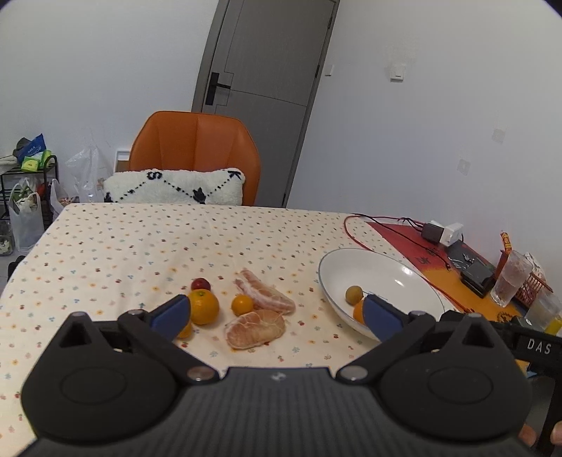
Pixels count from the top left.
The estimated depth of the white plate at (390, 278) from the camera is 42 centimeters.
Measured from the camera, the closer of the red fruit at (201, 283) and the white cushion at (174, 186) is the red fruit.
Of the orange chair at (195, 148) and the surface at (415, 210), the shallower in depth is the orange chair at (195, 148).
The surface at (413, 266) appears at a camera distance of 51 centimeters.
Taking depth into account, the red fruit at (201, 283) and the white plate at (390, 278) are 31 centimeters apart.
Of the surface at (85, 238) and the surface at (99, 147), the one in front from the camera's view is the surface at (85, 238).
In the comparison between the surface at (329, 125) and the surface at (396, 78), the closer to the camera is the surface at (396, 78).
The surface at (427, 204) sits 100 centimeters from the camera.
